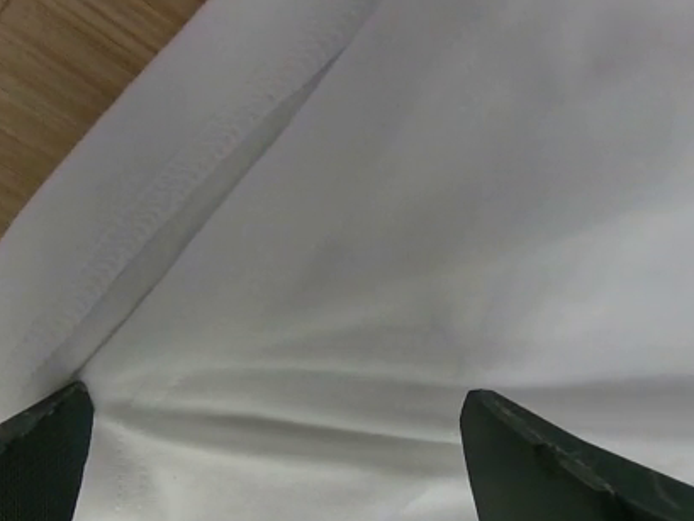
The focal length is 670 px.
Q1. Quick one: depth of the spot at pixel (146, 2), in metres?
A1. Depth: 0.114 m.

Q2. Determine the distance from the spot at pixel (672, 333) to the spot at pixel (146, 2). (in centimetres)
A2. About 14.6 cm, straight-line.

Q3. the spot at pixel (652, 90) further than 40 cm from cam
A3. No.

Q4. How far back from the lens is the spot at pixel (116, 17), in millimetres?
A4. Roughly 113 mm.

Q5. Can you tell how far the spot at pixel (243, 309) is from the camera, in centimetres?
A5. Looks like 14.5 cm.

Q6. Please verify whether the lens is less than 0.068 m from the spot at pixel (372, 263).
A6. No.

